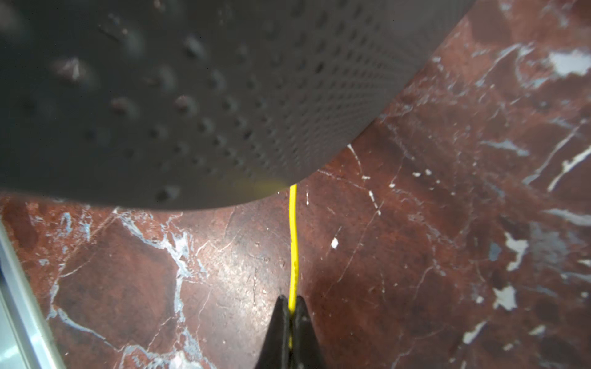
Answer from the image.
- Distance of pixel (457, 330) from the lens? [cm]
= 10.2
- Of pixel (400, 240) and pixel (114, 227), which sits deeper in the scene?
= pixel (114, 227)
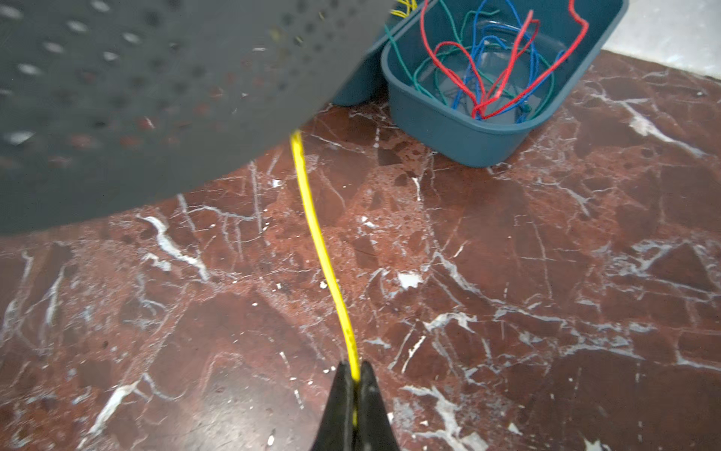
- Distance of pixel (587, 273) from the lens? [cm]
= 21.4
